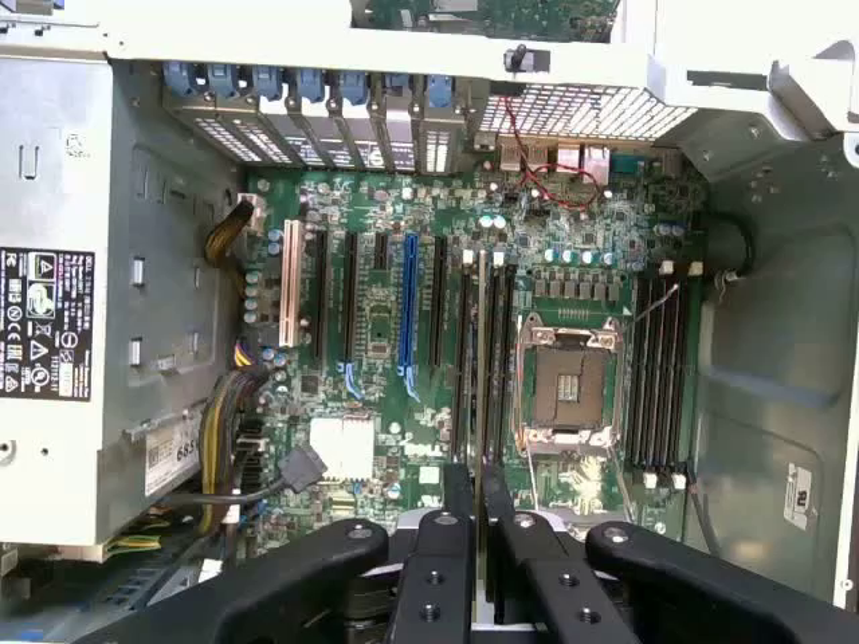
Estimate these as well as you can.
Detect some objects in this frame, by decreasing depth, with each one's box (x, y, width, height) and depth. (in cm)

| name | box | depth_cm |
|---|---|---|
| green circuit board | [243, 157, 463, 392] | 37.2 |
| black cable connector | [161, 445, 166, 61] | 30.4 |

